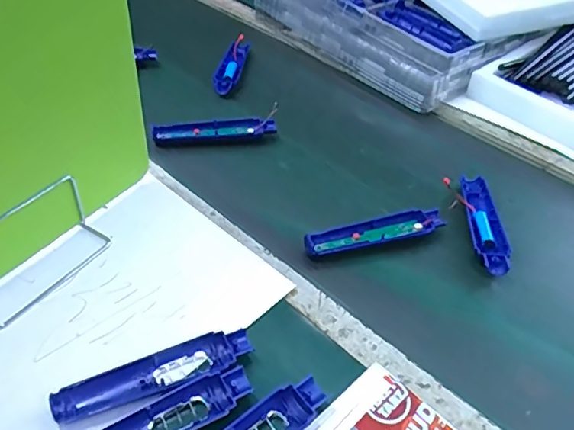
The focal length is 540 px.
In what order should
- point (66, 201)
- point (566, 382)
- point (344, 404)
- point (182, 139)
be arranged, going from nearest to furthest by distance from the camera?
point (344, 404), point (566, 382), point (66, 201), point (182, 139)

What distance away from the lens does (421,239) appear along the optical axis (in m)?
0.64

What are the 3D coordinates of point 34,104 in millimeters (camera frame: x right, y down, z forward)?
(-220, -97, 470)

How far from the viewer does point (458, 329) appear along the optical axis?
56.2 cm

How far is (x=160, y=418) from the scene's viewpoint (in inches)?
17.80

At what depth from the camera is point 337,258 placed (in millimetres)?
614

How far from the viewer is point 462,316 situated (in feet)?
1.88

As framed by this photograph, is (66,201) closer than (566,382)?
No

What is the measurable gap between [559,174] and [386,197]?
0.847 ft

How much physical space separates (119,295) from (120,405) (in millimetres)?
123

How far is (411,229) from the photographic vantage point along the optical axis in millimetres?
639

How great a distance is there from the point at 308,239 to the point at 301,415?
0.21 meters

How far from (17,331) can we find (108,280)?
0.10 m

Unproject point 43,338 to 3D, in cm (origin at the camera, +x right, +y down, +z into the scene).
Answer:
(-22.8, 11.6, 50.5)

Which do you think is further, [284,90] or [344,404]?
[284,90]

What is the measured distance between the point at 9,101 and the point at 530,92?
75.3 centimetres

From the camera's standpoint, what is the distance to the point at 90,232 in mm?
606

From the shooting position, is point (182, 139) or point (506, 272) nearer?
point (506, 272)

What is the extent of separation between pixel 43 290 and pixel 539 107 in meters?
0.75

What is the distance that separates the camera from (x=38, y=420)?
444 mm

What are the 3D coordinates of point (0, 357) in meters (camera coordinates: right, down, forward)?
(-0.259, 0.128, 0.485)

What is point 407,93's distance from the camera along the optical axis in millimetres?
848

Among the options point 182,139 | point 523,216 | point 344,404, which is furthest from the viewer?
point 182,139
